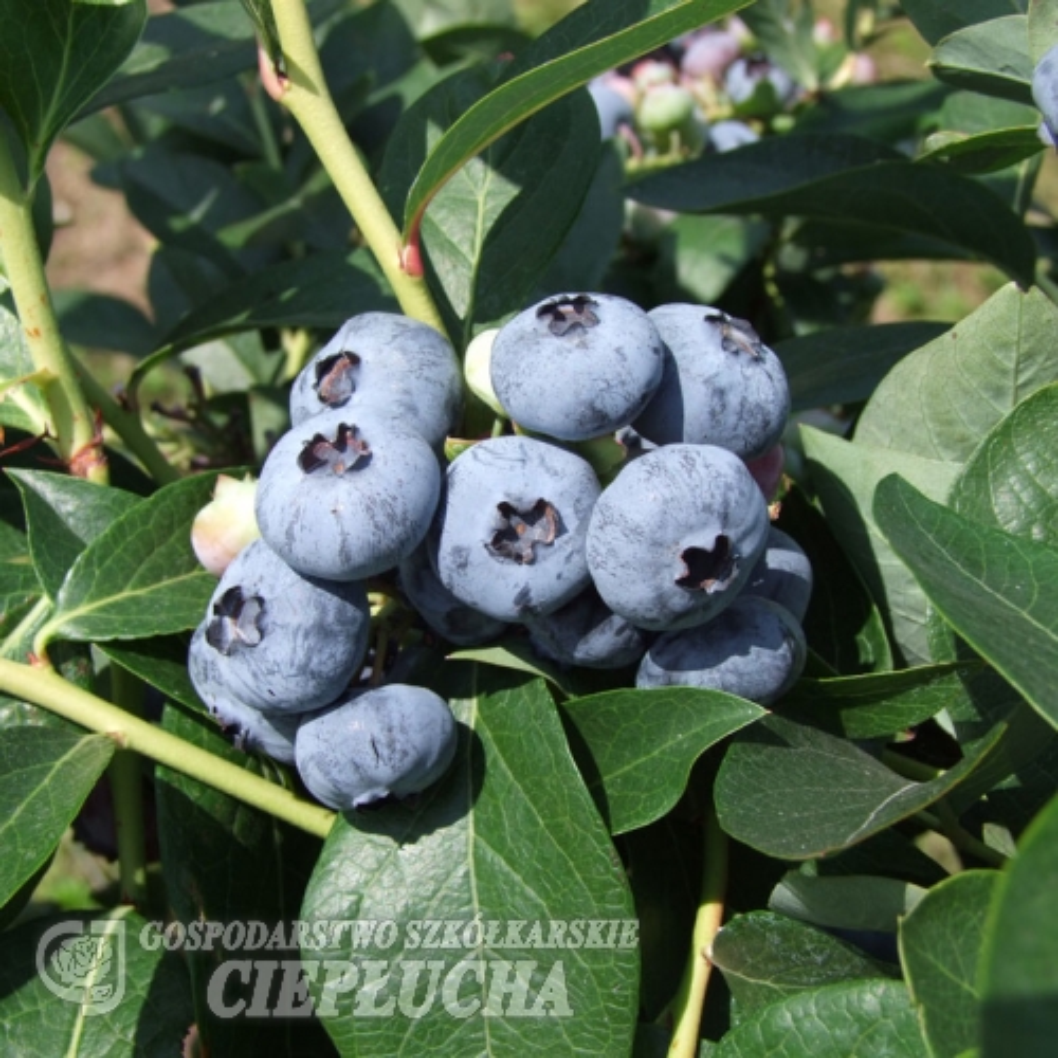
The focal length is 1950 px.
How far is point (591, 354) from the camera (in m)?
0.179
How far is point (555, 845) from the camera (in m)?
0.189
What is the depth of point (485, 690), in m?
0.198
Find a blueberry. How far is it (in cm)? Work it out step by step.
Location: (676, 536)
Opposite edges: (618, 612), (735, 455)
Apparent size = √((735 - 618)² + (612 - 455)²) = 196 px
True size ≈ 1.8 cm
Distance from the camera = focal length · true size / apparent size = 1950 · 1.8 / 196 = 17.9 cm
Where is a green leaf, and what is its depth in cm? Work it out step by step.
Location: (849, 193)
Opposite edges: (637, 180), (1023, 227)
Apparent size = √((1023 - 637)² + (227 - 180)²) = 389 px
True size ≈ 5.2 cm
Distance from the camera = focal length · true size / apparent size = 1950 · 5.2 / 389 = 26.1 cm
